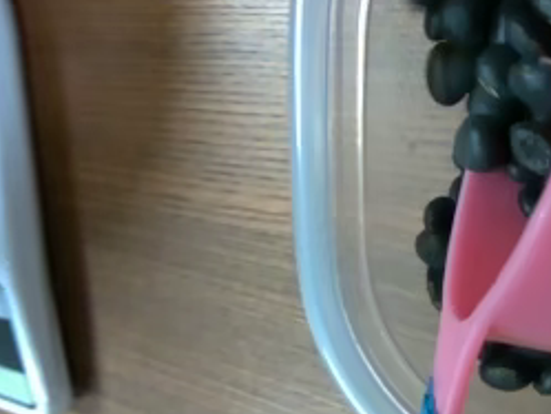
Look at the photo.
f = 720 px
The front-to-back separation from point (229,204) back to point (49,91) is 4.8 cm.
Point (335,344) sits 12.5 cm from the camera.
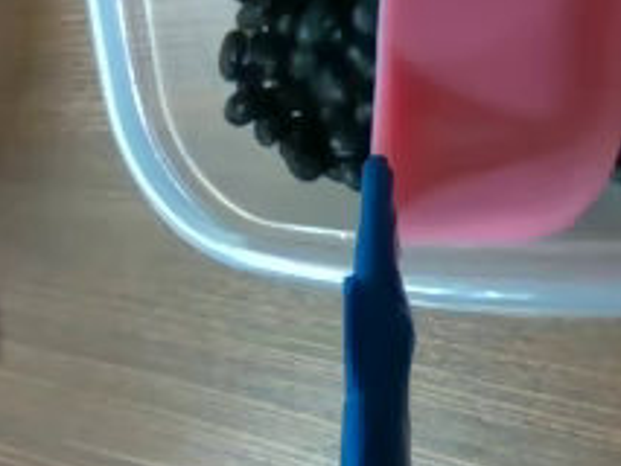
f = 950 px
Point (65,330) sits 35.2 cm from the camera.
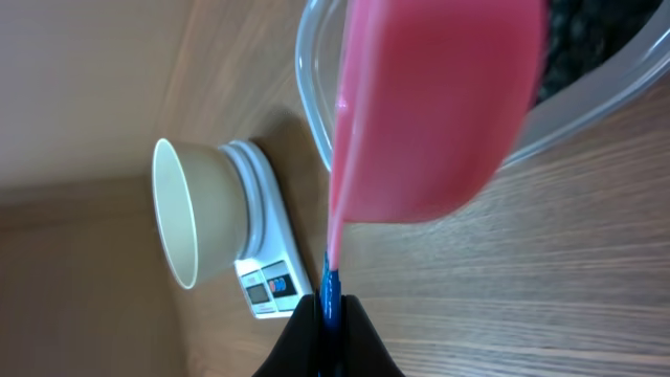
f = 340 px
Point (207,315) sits 71.6 cm from the camera.
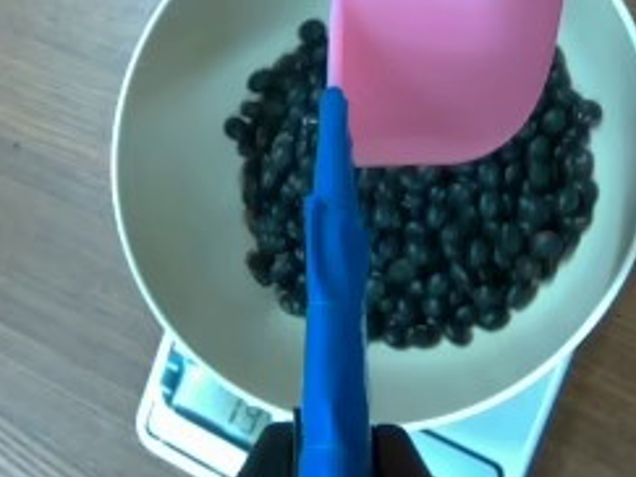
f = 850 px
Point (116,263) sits 39.3 cm from the camera.
